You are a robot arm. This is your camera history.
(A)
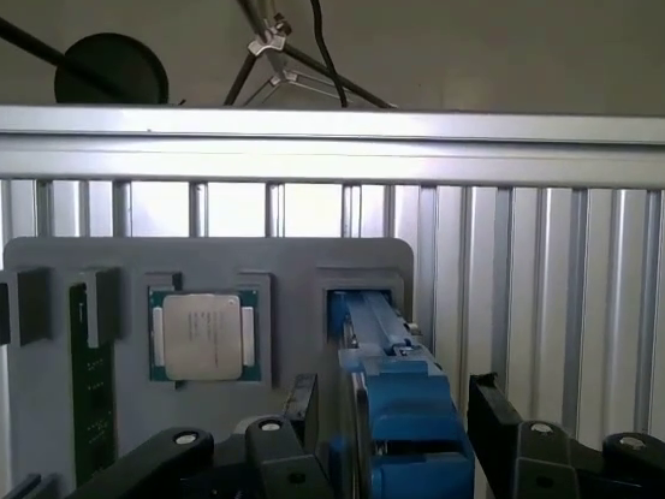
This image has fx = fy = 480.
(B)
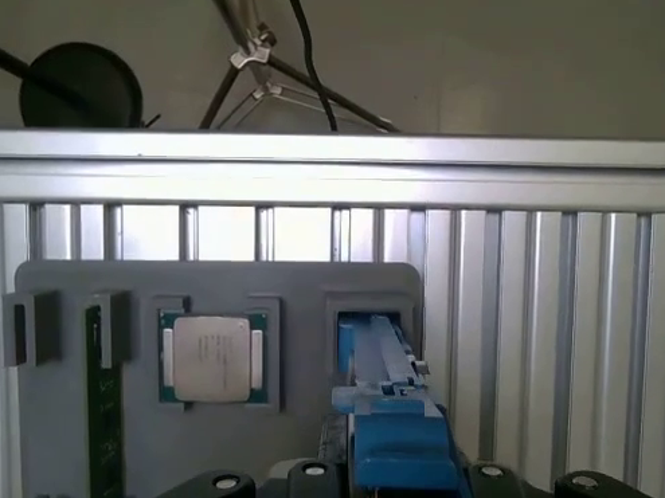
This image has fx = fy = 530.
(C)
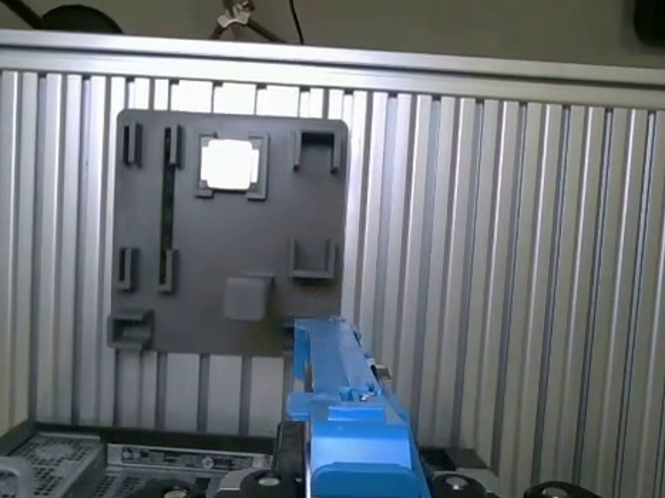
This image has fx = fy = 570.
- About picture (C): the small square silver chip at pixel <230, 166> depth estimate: 48.7 centimetres
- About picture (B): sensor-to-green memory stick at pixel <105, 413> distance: 25.5 centimetres
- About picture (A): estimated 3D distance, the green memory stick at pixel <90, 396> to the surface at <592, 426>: 25.8 centimetres
